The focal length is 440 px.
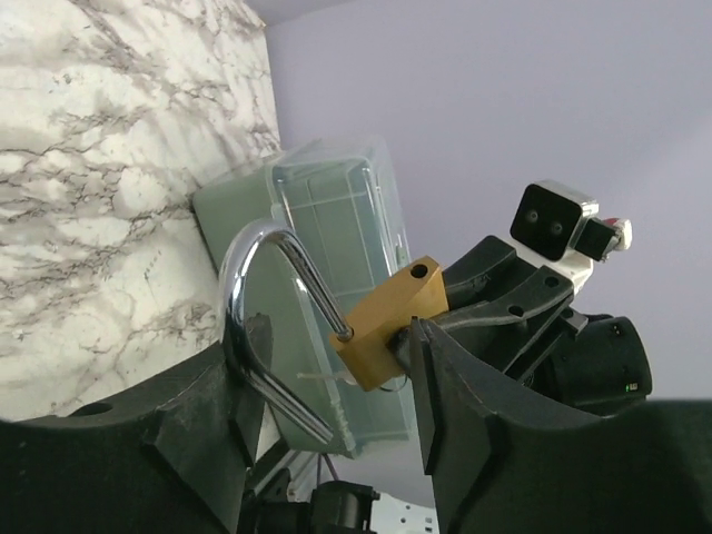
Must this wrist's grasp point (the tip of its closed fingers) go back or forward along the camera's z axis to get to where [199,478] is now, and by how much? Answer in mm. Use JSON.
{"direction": "back", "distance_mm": 62}

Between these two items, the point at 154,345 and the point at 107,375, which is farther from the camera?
the point at 154,345

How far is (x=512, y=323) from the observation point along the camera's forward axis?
0.23 m

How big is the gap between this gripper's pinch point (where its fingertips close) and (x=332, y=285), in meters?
0.36

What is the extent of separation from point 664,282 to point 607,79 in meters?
0.34

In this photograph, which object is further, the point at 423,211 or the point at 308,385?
the point at 423,211

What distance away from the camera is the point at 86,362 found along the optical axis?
1.108 feet

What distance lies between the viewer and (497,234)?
75.8cm

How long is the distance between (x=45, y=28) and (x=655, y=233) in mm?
821

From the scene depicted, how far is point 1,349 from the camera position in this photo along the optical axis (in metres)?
0.28

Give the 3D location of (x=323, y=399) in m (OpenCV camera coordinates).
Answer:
(-0.047, 0.165, 0.563)

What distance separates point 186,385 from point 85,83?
1.305 ft

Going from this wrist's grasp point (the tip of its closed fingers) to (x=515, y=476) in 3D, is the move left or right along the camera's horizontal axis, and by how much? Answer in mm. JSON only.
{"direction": "right", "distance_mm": 27}

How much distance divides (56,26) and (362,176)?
0.29 meters

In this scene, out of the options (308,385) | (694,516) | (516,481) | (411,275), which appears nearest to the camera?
(694,516)

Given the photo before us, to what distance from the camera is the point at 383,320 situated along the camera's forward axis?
178 millimetres

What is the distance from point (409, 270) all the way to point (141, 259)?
0.32 meters

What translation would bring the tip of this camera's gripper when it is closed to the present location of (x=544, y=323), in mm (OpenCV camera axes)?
(109, 9, 91)

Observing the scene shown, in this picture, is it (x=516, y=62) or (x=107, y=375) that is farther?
(x=516, y=62)

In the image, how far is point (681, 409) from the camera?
0.111 ft

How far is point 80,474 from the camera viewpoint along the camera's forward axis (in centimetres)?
5.3

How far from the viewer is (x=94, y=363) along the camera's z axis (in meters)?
0.34

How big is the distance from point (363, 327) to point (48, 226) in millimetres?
280

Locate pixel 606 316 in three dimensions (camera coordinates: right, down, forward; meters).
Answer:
(0.181, 0.032, 0.318)

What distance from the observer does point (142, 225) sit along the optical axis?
42.1 cm

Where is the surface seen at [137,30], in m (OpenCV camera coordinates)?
(-0.233, -0.253, 0.451)

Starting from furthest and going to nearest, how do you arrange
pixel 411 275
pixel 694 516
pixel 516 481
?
pixel 411 275
pixel 516 481
pixel 694 516
